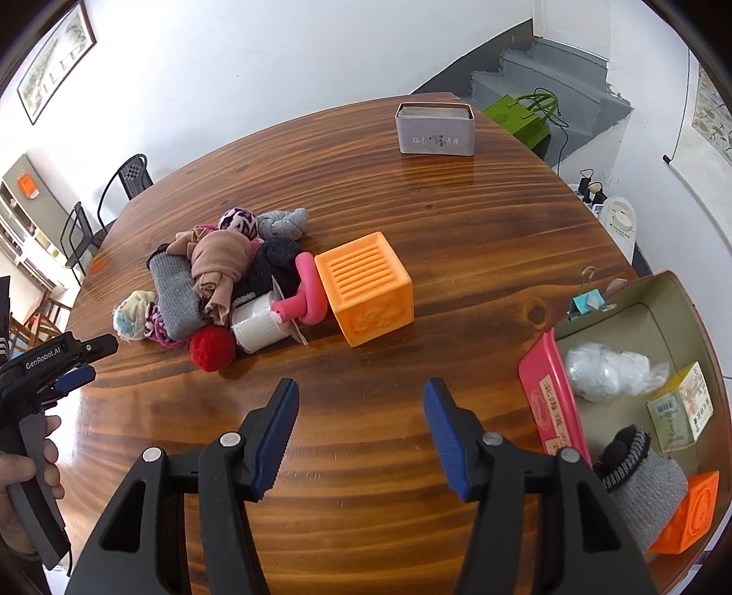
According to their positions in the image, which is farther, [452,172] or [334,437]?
[452,172]

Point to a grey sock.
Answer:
(641, 480)

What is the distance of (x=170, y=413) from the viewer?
0.214 meters

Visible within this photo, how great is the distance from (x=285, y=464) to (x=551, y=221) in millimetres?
342

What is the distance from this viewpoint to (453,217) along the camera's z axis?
0.882 feet

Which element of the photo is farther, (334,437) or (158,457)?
(334,437)

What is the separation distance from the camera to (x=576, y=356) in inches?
5.54

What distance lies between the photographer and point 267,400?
206 mm

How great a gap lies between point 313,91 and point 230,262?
1.738m

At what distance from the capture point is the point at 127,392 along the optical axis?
0.238 metres

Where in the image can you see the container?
(676, 298)

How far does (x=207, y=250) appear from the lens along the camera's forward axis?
20.1cm

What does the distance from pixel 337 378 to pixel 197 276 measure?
0.142m

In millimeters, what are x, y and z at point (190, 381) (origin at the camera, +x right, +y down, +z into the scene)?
(-162, 66, 228)

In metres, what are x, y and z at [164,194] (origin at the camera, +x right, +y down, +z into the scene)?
(-0.467, -0.282, 0.507)

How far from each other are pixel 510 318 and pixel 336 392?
0.147 metres

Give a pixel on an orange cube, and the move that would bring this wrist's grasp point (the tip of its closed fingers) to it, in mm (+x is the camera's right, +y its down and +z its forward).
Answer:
(366, 288), offset (3, -52, 49)

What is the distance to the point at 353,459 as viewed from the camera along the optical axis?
171 millimetres

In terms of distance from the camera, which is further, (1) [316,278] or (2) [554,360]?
(1) [316,278]

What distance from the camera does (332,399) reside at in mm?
197
